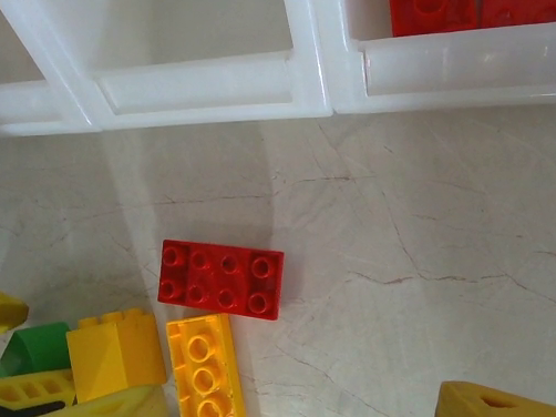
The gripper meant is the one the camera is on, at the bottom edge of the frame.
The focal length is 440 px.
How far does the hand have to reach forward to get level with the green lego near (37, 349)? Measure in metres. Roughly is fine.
about 0.11 metres
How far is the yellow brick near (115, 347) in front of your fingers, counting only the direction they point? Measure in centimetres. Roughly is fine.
about 10 centimetres
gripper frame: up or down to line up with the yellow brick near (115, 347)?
down
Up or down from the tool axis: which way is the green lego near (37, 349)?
down
